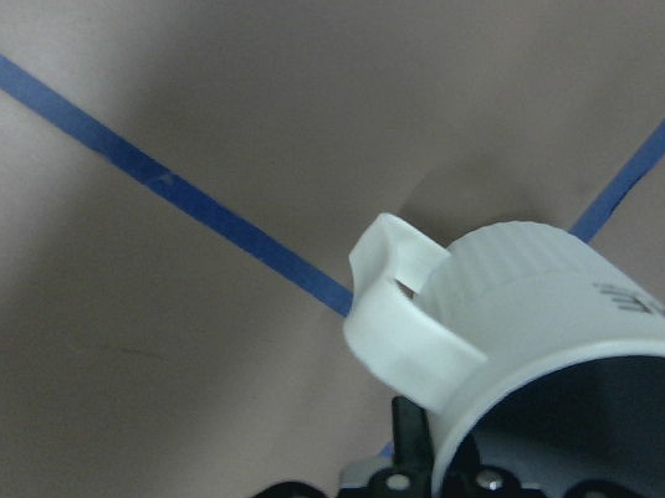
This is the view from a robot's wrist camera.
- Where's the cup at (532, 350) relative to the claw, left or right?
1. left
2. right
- 2
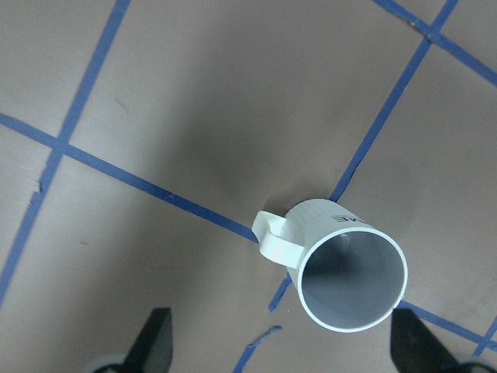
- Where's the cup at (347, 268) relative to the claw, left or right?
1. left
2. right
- 2
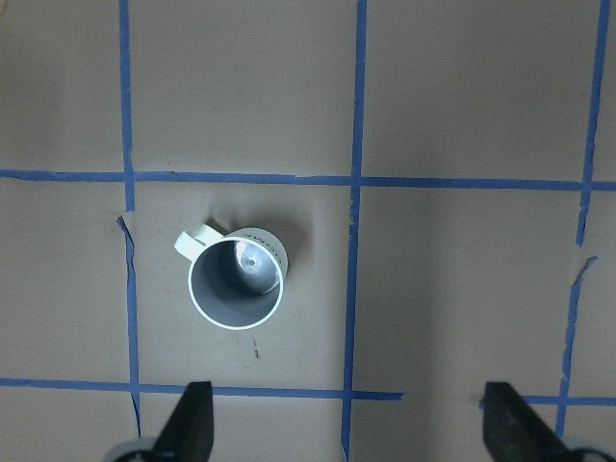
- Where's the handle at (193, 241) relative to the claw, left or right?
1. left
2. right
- 1
